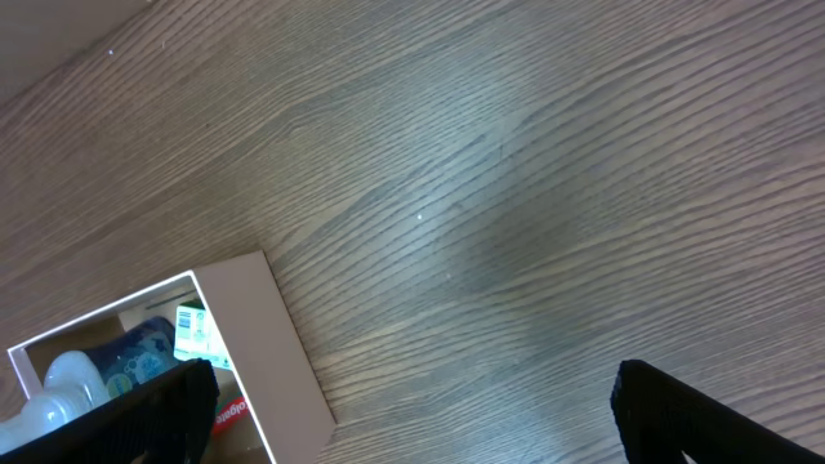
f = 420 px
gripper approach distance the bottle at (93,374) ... 7.0 inches.
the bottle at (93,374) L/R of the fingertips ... Left.
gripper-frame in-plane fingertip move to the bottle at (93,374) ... 10.0 inches to the left, 6.7 inches down.
